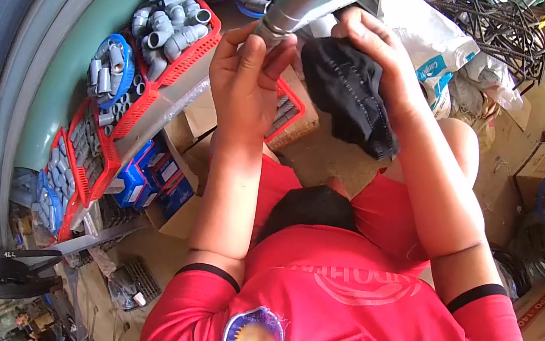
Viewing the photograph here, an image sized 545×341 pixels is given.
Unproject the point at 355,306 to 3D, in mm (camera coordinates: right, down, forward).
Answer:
(86, 149, 211)

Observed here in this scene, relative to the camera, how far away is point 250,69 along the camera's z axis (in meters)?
0.212

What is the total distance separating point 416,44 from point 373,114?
580 mm

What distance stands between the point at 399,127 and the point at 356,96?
0.087 m

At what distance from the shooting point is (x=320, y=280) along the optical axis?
0.258 metres

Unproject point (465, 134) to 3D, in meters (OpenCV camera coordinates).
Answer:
(0.309, -0.059, 0.278)

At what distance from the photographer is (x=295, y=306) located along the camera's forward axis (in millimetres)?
203

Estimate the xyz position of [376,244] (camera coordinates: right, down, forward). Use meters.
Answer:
(0.179, 0.132, 0.366)

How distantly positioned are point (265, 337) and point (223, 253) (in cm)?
19.0

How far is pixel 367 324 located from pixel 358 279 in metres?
0.087

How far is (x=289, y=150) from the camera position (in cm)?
109.9

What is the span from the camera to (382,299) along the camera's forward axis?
215 mm

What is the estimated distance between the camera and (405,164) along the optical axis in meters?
0.252

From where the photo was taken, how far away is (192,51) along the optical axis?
418mm

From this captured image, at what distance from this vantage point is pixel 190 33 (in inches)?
14.32

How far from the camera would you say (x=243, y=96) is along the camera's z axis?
0.225 metres
